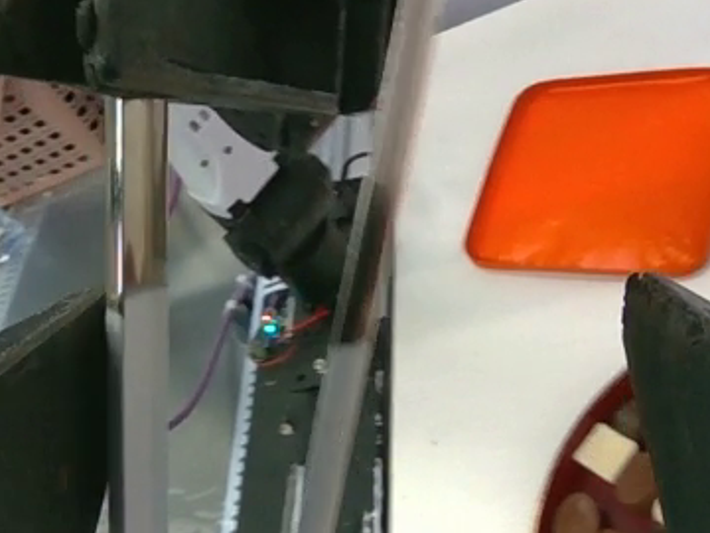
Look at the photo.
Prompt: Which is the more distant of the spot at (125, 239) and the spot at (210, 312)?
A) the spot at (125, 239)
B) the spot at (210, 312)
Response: B) the spot at (210, 312)

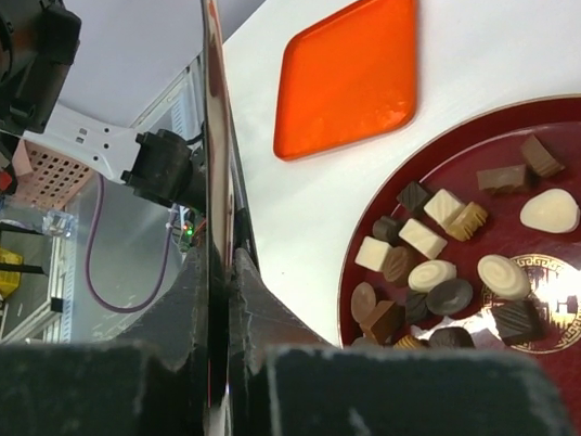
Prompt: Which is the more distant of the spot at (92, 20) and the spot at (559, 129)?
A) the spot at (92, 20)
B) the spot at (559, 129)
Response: A) the spot at (92, 20)

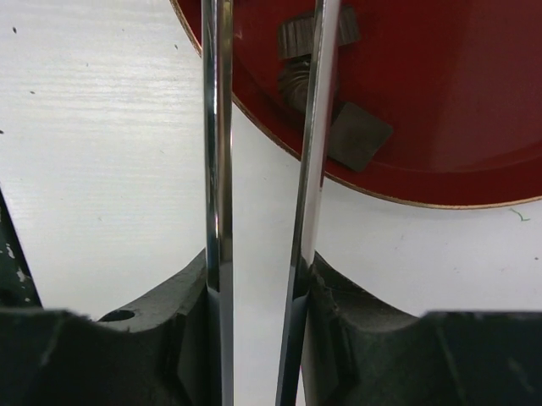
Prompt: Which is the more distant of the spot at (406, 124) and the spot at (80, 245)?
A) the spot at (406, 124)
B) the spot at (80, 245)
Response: B) the spot at (80, 245)

